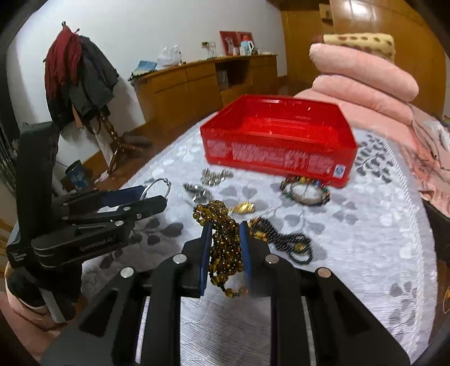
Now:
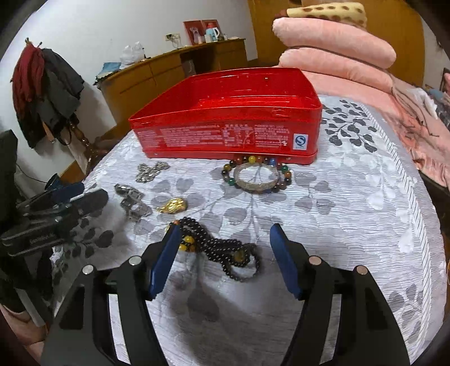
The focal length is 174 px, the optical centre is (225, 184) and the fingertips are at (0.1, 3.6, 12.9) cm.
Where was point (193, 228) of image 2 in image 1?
[266, 225]
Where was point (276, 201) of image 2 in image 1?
[320, 212]
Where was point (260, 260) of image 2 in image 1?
[311, 251]
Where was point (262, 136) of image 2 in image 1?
[314, 164]
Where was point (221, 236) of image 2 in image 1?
[283, 233]
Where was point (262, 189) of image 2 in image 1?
[312, 203]
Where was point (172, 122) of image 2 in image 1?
[245, 140]
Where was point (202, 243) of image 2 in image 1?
[272, 237]
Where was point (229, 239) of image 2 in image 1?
[292, 234]
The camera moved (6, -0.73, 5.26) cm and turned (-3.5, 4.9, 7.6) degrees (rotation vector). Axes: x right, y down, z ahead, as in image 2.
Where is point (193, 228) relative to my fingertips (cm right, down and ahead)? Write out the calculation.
Match in image 1: (266, 225)
Lens distortion: too large to triangulate
Estimated depth ~ 13.7 cm
Right of the camera ~ -2.7 cm
Down from the camera ~ 3.6 cm
Offset = (right, down, depth) - fingertips = (-2.7, 3.6, 13.7) - (0.1, 3.6, 12.9) = (-2.8, 0.0, 0.8) cm
If I closed now, would that point be between the fingertips? maybe
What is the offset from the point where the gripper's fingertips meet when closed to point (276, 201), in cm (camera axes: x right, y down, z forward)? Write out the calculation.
Match in image 1: (320, 212)
Lens distortion: too large to triangulate
Estimated depth ~ 15.7 cm
Right of the camera = (x - centre x) * depth / focal length = (276 - 225) * 15.7 / 174 = 4.6 cm
Down from the camera = (y - centre y) * depth / focal length = (201 - 184) * 15.7 / 174 = 1.5 cm
Offset = (right, down, depth) - fingertips = (4.6, 1.5, 15.7) - (0.1, 3.6, 12.9) = (4.5, -2.1, 2.8) cm
If I closed now, would that point be between the fingertips? no
